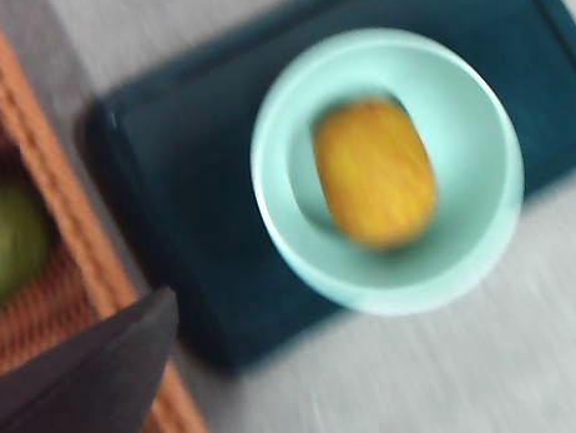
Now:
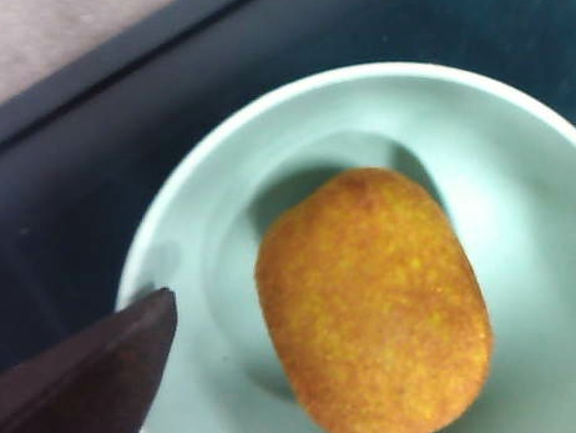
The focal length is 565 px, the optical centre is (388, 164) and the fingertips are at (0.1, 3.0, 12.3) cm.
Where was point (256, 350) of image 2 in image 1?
[311, 197]
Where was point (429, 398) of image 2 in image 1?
[402, 210]
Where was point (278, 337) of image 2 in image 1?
[327, 179]
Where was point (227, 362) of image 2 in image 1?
[296, 203]
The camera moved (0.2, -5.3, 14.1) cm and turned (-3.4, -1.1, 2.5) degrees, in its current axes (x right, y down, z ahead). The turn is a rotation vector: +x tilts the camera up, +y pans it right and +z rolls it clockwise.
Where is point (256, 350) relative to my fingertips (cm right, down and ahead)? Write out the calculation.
In image 1: (311, 197)
Lens distortion: small
Without the rotation = (311, 197) rotated by (3.4, 1.1, -2.5) degrees = (323, 166)
Parallax in y = 166 - 350 = -184 px
Pixels from centre = 166 - 164 = 2 px
Depth = (focal length · move down - pixels from centre · move ahead) / parallax = (565 · (-5.3) - 2 · 14.1) / (-184) = (-2994.5 - 28.2) / (-184) = -3022.7 / (-184) = 16.4 cm
Right of the camera = (x - centre x) · depth / focal length = (256 - 388) · 16.4 / 565 = -3.8 cm
Down from the camera = (y - centre y) · depth / focal length = (350 - 164) · 16.4 / 565 = 5.4 cm
From the fingertips = (right, down, depth) - fingertips = (-3.8, 5.4, 16.4) - (0.1, 3.0, 12.3) = (-3.9, 2.4, 4.1) cm
Between the fingers? no
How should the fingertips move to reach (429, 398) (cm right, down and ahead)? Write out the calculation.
In image 1: (402, 210)
Lens distortion: small
Without the rotation = (402, 210) rotated by (3.4, 1.1, -2.5) degrees = (414, 176)
Parallax in y = 176 - 398 = -222 px
Pixels from centre = 176 - 164 = 12 px
Depth = (focal length · move down - pixels from centre · move ahead) / parallax = (565 · (-5.3) - 12 · 14.1) / (-222) = (-2994.5 - 169.2) / (-222) = -3163.7 / (-222) = 14.3 cm
Right of the camera = (x - centre x) · depth / focal length = (429 - 388) · 14.3 / 565 = 1.0 cm
Down from the camera = (y - centre y) · depth / focal length = (398 - 164) · 14.3 / 565 = 5.9 cm
From the fingertips = (right, down, depth) - fingertips = (1.0, 5.9, 14.3) - (0.1, 3.0, 12.3) = (0.9, 2.9, 2.0) cm
Between the fingers? no
